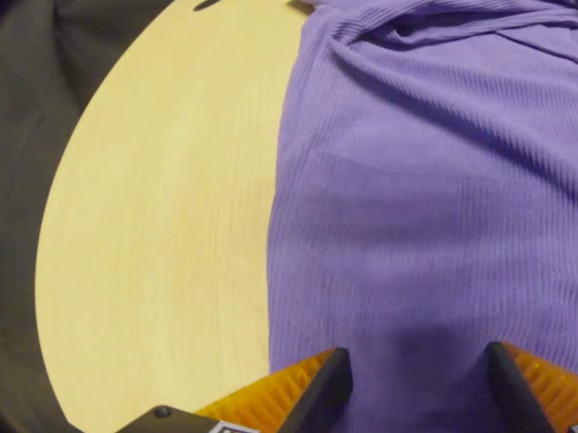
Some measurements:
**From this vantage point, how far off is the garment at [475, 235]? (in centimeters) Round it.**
Roughly 14 cm.

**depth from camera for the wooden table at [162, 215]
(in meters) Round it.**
Roughly 0.23 m.

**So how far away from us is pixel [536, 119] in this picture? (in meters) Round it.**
Roughly 0.14 m.

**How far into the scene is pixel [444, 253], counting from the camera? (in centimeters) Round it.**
Roughly 14 cm.

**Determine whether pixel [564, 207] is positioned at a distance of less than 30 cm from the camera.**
Yes.

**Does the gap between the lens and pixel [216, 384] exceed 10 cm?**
Yes.

